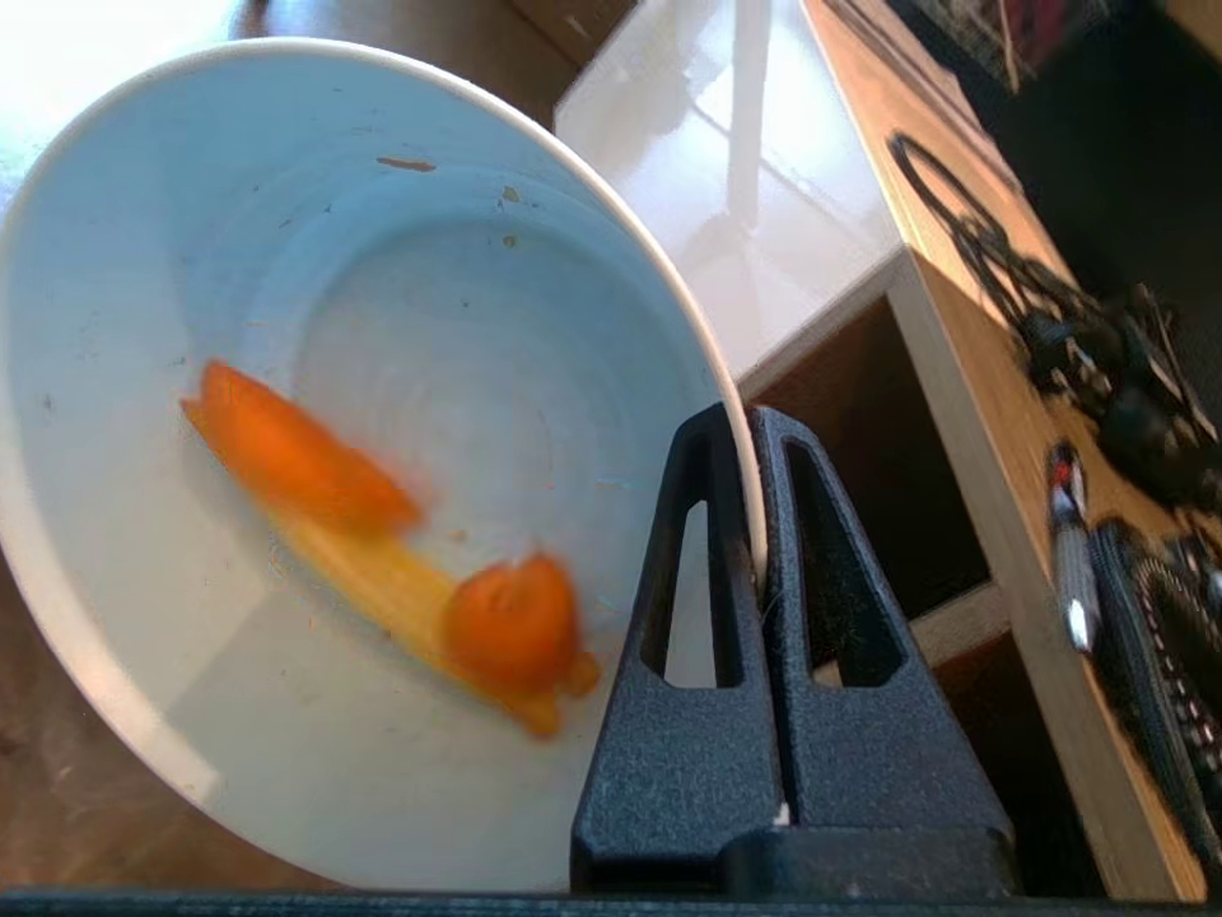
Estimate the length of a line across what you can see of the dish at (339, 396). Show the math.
Physical size ≈ 12.1 cm
Edges: (196, 805), (453, 76)
Apparent size = sqrt((453 - 196)^2 + (805 - 76)^2) = 773 px
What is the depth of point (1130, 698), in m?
0.237
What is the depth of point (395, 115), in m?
0.115
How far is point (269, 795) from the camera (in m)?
0.139
